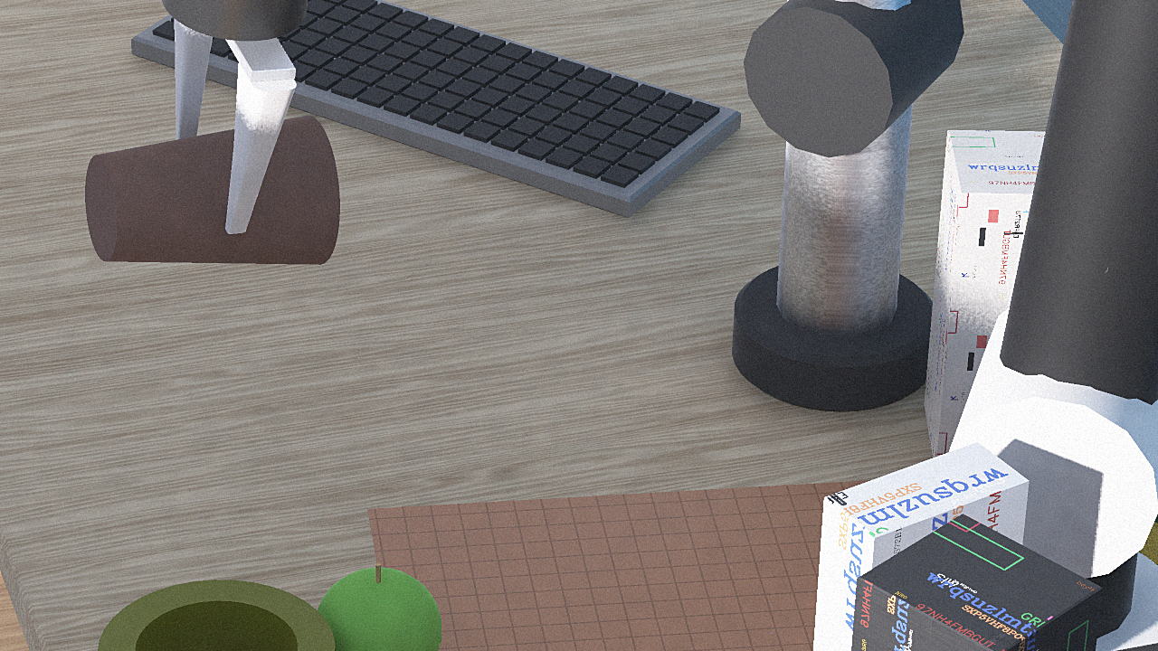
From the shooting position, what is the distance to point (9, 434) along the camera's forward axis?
2122 millimetres

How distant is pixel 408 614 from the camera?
6.266 feet

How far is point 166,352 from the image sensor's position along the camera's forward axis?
7.202 feet

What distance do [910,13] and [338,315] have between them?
0.375 m

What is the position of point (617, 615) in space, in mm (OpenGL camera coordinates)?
(19, -144, -1998)

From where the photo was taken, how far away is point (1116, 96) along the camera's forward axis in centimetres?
177.1

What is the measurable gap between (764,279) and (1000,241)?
20.5 centimetres

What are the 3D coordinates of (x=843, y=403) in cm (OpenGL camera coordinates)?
(14.2, -4.2, -215.5)

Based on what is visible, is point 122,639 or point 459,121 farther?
point 459,121

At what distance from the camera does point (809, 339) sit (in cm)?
215.8

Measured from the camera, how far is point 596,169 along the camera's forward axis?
7.696ft

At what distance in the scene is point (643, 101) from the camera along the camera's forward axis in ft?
7.932

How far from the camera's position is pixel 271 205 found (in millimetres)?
1952

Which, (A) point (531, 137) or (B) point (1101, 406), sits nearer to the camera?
(B) point (1101, 406)

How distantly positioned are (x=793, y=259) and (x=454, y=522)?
0.241 m

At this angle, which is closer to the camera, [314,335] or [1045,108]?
[314,335]

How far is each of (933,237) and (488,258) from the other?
258 millimetres
